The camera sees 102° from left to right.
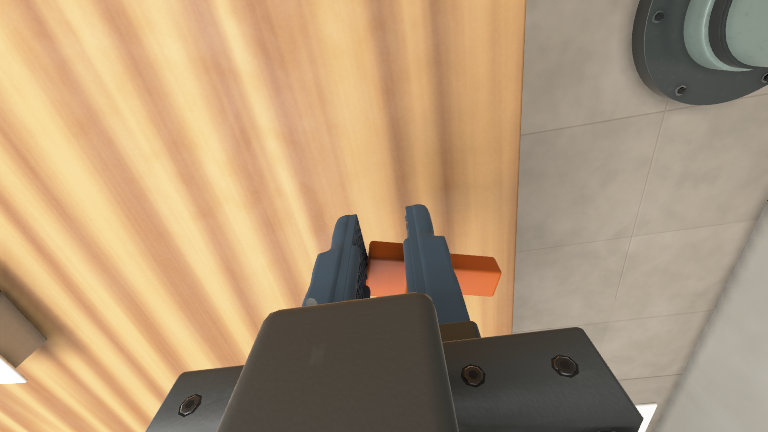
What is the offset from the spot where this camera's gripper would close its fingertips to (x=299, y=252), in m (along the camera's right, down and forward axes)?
(-0.068, 0.020, 0.088)

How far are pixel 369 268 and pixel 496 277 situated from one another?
65 millimetres

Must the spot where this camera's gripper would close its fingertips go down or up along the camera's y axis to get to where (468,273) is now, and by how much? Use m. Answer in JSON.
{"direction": "down", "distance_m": 0.020}

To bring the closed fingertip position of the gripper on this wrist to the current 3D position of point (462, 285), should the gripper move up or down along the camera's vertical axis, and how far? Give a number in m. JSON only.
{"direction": "down", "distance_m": 0.027}

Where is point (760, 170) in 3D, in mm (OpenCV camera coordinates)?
(1216, -147, 1004)

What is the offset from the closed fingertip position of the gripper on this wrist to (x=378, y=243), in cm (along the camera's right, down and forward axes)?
(-0.4, 0.5, 0.2)

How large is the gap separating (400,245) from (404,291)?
0.078 ft

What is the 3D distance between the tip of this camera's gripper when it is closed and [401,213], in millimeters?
71

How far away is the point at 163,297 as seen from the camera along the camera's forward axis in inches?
10.65

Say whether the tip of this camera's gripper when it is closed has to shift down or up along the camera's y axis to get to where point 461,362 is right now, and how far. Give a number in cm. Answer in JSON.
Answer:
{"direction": "down", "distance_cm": 2.2}

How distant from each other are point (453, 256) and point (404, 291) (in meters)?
0.03

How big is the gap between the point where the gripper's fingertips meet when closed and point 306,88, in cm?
10.1

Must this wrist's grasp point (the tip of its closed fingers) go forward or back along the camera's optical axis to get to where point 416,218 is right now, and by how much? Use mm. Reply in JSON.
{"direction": "back", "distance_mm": 21}

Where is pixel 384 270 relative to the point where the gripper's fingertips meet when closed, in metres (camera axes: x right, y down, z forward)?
(-0.001, 0.018, -0.005)

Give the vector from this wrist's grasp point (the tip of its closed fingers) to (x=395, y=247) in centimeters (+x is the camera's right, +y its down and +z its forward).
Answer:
(0.5, 0.7, 0.1)

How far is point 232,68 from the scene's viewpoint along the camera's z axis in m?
0.18

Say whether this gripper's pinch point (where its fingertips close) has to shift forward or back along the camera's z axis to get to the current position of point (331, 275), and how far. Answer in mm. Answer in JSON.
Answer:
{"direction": "back", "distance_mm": 45}

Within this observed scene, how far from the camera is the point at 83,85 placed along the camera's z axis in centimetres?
18.5

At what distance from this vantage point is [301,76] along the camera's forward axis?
7.16 inches

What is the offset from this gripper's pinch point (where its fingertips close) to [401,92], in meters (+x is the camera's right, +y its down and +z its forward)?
(0.010, -0.083, 0.028)
